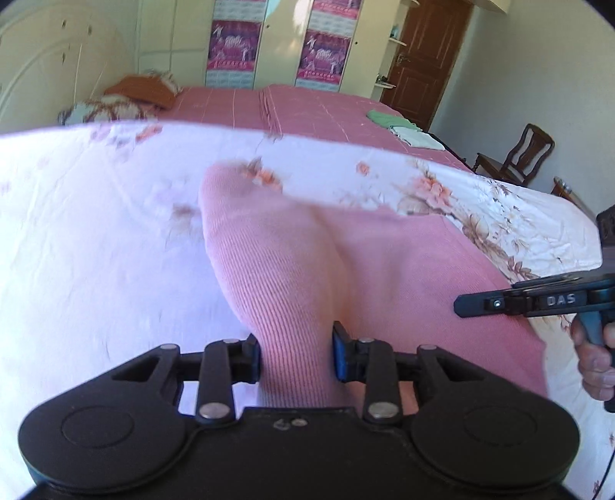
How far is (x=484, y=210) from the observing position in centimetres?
41.5

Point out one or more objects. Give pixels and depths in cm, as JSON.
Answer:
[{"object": "white sheet", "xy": [96, 231], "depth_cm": 21.7}]

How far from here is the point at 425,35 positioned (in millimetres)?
2179

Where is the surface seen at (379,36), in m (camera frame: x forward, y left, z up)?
(1.866, -0.703, 1.983)

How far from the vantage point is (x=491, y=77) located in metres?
2.136

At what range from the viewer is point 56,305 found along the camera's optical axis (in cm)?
15.8

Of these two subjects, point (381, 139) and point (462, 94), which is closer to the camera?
point (381, 139)

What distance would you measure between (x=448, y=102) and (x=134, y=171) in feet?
12.553

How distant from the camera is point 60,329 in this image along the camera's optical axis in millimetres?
149

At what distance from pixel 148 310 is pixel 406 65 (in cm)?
344.9

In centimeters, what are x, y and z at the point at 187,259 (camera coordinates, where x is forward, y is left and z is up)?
(23.3, 9.6, 0.2)

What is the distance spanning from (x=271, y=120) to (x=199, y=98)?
0.576 meters

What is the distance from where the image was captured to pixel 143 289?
195 millimetres

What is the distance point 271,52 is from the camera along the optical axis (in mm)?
1877

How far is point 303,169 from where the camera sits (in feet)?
1.244

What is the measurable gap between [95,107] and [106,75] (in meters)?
0.638

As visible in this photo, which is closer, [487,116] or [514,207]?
[514,207]

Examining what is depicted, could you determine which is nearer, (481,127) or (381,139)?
(381,139)
